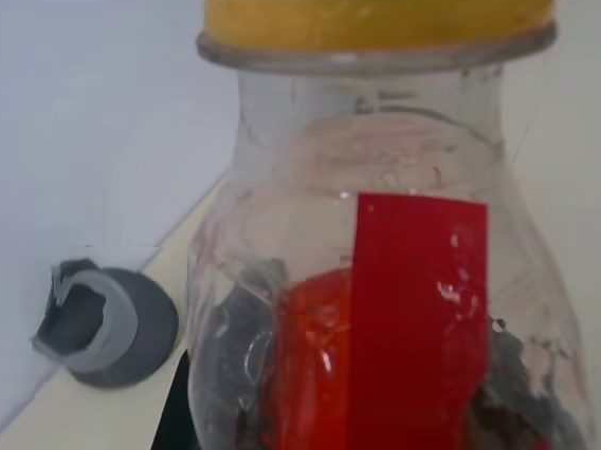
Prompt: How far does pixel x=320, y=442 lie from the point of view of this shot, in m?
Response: Depth: 0.057 m.

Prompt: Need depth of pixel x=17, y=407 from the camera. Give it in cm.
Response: I'd say 46.9 cm.

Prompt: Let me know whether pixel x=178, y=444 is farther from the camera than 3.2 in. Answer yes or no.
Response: No

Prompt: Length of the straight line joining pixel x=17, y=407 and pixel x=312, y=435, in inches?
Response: Somewhere around 21.7 in.

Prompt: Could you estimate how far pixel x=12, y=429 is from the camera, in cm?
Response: 43.5 cm.

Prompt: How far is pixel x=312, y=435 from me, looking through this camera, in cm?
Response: About 5.9 cm.

